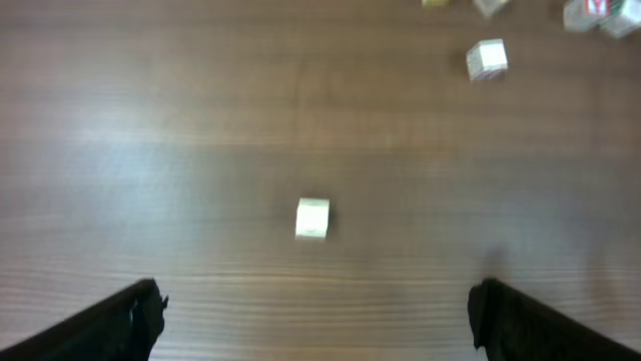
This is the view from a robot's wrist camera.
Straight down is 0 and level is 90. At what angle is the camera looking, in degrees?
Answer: 9 deg
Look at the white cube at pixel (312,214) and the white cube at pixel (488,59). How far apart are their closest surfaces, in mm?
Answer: 228 mm
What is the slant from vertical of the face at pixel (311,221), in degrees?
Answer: 86 deg
